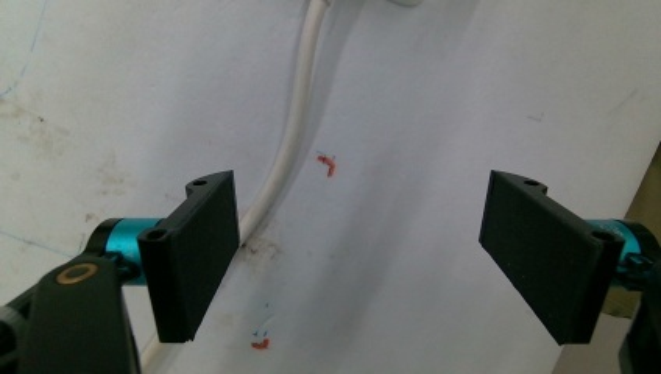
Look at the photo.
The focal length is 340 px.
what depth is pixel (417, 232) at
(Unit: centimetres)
16.4 cm.

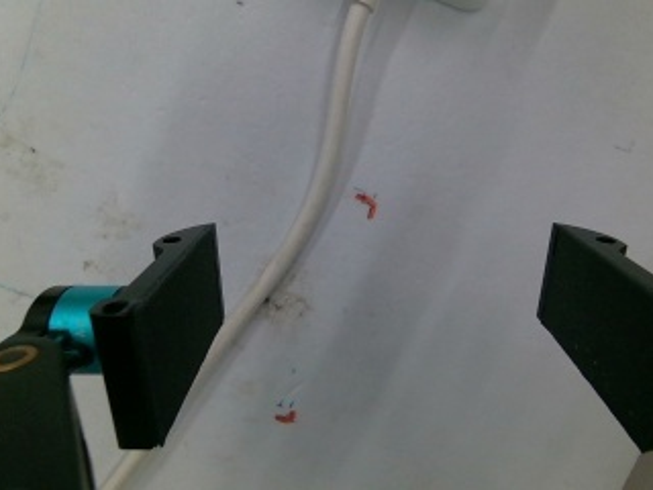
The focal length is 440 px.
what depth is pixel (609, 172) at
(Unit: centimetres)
16.8 cm.

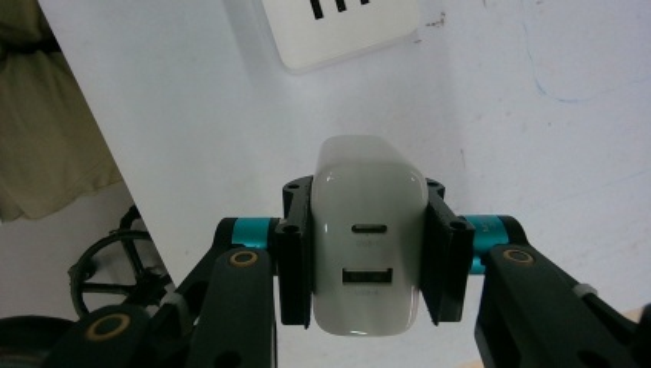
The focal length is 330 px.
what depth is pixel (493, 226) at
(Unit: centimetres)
8.5 cm.

